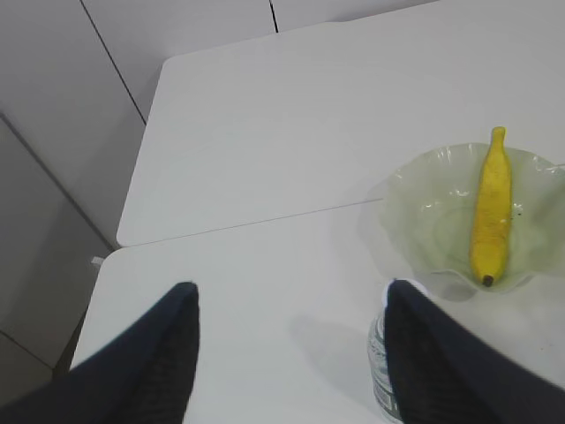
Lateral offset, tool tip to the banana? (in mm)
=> The horizontal offset in the image from the tool tip to the banana is 229 mm to the right.
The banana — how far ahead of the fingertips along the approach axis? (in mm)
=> Depth-wise, along the approach, the banana lies in front of the fingers by 353 mm.
